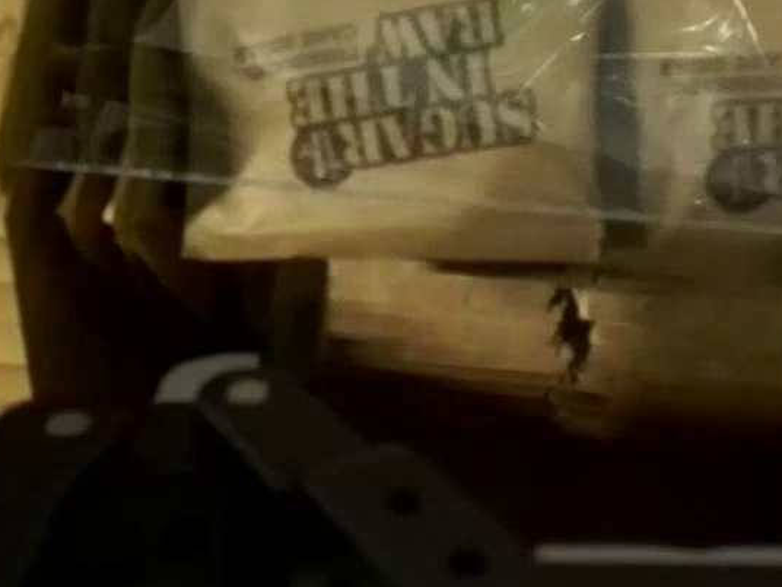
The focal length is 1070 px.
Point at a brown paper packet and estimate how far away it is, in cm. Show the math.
Position in the image: (385, 38)
Opposite edges: (191, 90), (594, 94)
Span in the image = √((594 − 191)² + (94 − 90)²) = 403 px
True span ≈ 5.8 cm
Depth = focal length × true span ÷ span in the image = 1070 × 5.8 ÷ 403 = 15.4 cm
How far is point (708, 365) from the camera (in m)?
0.212
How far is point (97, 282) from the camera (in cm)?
16.7
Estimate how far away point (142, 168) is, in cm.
14.8
